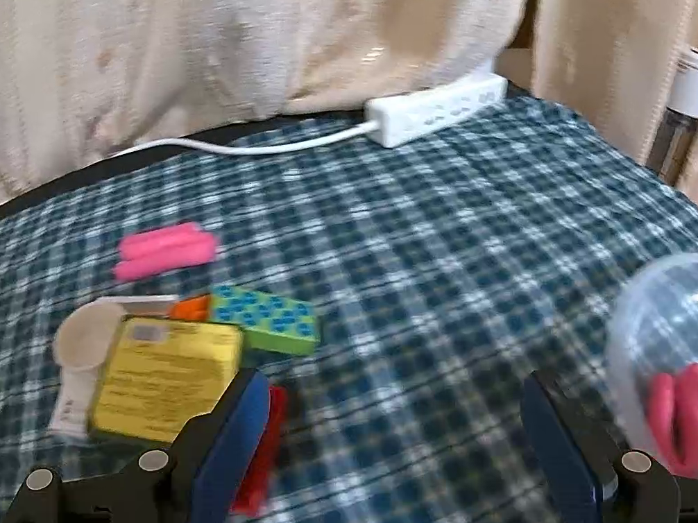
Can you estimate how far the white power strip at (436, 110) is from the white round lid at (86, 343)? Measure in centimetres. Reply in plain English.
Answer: A string stretched from the white round lid at (86, 343) to the white power strip at (436, 110) would measure 37.8 cm.
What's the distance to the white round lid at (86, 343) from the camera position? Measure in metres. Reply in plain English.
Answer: Measured from the camera, the white round lid at (86, 343) is 0.185 m away.
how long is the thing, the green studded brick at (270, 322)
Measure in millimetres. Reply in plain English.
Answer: Tip to tip, the green studded brick at (270, 322) measures about 63 mm.
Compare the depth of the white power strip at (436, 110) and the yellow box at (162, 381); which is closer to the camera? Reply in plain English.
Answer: Of the white power strip at (436, 110) and the yellow box at (162, 381), the one in front from the camera's view is the yellow box.
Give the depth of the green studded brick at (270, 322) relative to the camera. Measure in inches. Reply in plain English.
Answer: The z-distance from the camera to the green studded brick at (270, 322) is 8.7 in.
